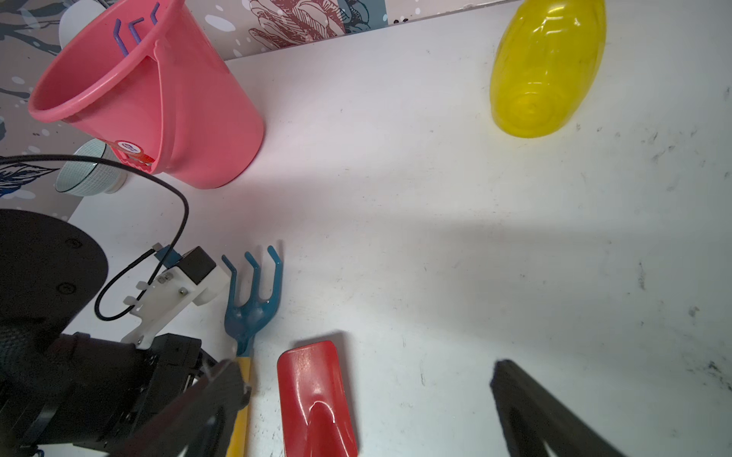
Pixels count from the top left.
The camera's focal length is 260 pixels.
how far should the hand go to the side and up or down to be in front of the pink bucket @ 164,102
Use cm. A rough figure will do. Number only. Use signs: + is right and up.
[-21, +8]

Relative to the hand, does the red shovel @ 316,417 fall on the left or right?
left

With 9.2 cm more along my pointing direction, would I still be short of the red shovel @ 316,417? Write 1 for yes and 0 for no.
0

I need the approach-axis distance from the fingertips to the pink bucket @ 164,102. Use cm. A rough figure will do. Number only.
22

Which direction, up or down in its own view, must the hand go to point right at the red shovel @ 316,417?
down

